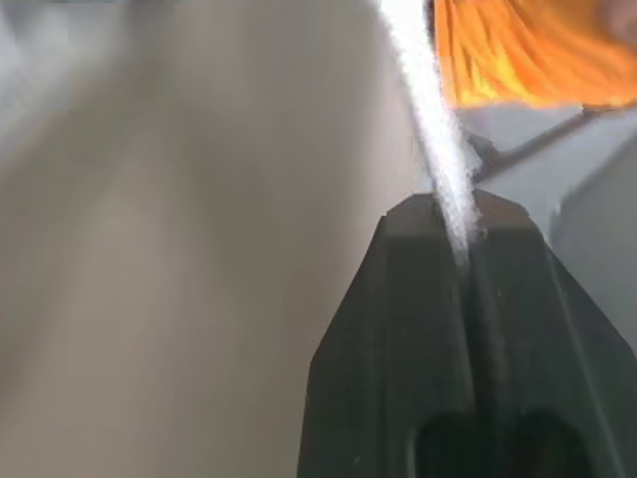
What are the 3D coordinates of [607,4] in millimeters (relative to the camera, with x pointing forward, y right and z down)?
(835, 395, -320)

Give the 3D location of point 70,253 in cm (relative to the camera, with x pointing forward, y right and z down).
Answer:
(12.3, -4.4, 0.2)

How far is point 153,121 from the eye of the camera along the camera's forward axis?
0.476ft

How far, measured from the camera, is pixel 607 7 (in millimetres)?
835

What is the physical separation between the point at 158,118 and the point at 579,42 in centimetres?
87.1

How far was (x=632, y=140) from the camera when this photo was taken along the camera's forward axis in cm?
26.0

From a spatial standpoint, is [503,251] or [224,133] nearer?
[503,251]

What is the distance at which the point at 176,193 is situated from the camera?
14.3 centimetres

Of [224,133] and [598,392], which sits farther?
[224,133]

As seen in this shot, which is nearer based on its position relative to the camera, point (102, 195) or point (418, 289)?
point (418, 289)

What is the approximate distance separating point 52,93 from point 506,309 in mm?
100

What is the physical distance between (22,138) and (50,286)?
27 millimetres

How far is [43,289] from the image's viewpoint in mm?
118

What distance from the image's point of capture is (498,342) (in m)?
0.062

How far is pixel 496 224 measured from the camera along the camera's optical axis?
0.074 m

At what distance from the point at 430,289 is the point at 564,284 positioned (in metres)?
0.014

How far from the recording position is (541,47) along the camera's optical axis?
898 millimetres

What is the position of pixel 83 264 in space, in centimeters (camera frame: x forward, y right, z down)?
(12.4, -4.2, 0.4)

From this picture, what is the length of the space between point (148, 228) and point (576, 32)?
88.4 cm

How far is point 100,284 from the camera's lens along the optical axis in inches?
4.91
